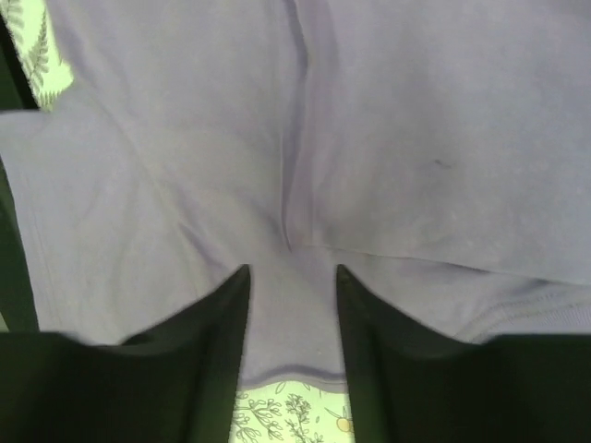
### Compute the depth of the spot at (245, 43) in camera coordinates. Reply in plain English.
From where the picture was taken, the spot at (245, 43) is about 18.7 centimetres away.

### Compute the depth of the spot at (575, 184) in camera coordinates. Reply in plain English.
From where the picture was taken, the spot at (575, 184) is about 15.8 centimetres away.

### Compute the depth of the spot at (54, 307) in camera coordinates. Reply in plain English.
From where the picture was taken, the spot at (54, 307) is about 29.5 centimetres away.

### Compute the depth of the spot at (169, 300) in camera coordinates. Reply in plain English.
From where the picture was taken, the spot at (169, 300) is about 25.4 centimetres away.

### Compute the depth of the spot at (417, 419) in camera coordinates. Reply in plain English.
From where the picture was taken, the spot at (417, 419) is about 5.5 centimetres away.

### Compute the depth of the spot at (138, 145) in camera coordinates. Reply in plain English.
From where the picture was taken, the spot at (138, 145) is about 22.6 centimetres away.

